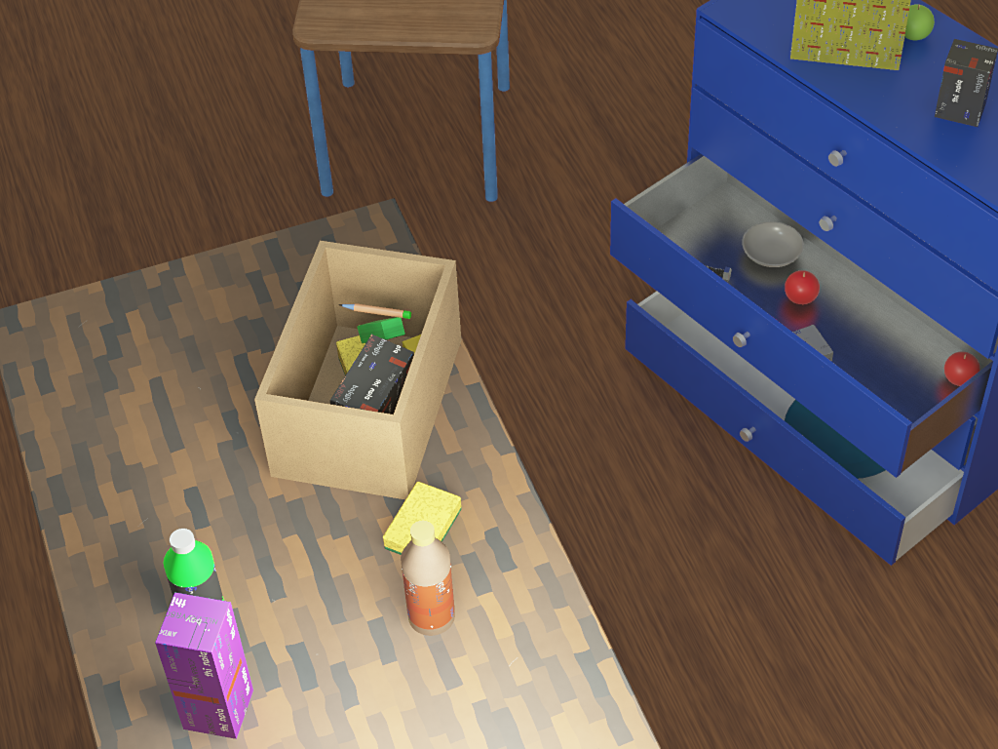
Measured from the camera, the surface at column 415, row 456 is 2.53 m away.
The distance of the surface at column 378, row 361 from the pen at column 378, row 310 is about 0.11 m.
The distance separating the box at column 205, row 665 and the bottle at column 427, row 581 is roughly 0.30 m.
In the real scene, the surface at column 221, row 460 and the surface at column 405, row 298 are separated by 0.35 m, point to point.
The estimated depth of the pen at column 378, row 310 from the camera is 2.60 m.
From where the picture was taken, the surface at column 396, row 257 is about 2.60 m away.
The distance from the camera to the surface at column 849, row 496 is 3.49 m.
Along the camera's viewing axis, the box at column 205, row 665 is 2.17 m out.
